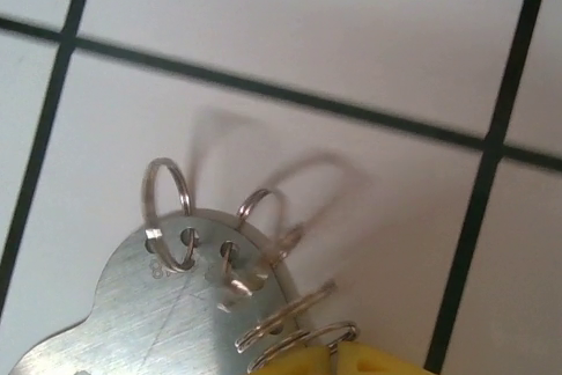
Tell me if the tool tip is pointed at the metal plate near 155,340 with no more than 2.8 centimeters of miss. nope
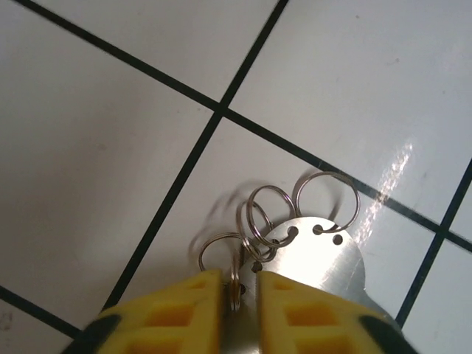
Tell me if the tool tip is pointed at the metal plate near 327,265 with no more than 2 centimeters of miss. nope
